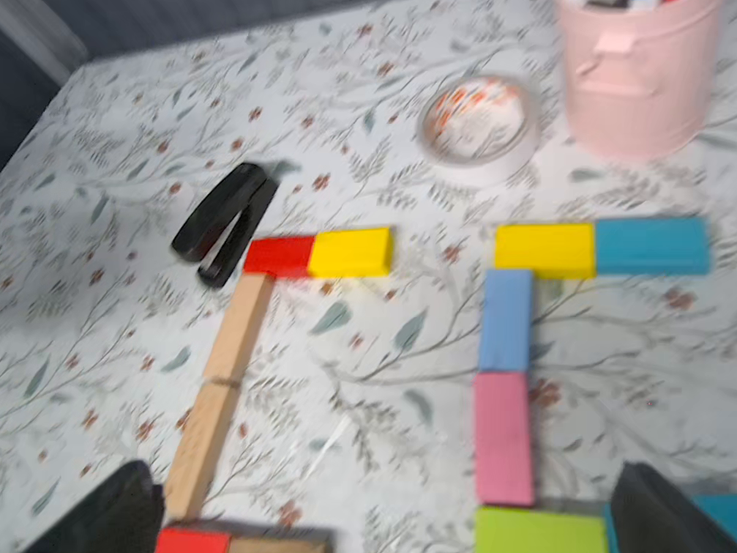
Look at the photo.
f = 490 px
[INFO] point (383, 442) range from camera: 31.2 centimeters
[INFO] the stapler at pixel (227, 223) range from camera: 40.6 centimeters
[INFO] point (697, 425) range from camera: 25.4 centimeters
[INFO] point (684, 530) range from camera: 7.8 centimeters
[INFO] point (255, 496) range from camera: 32.7 centimeters
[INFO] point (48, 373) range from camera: 44.2 centimeters
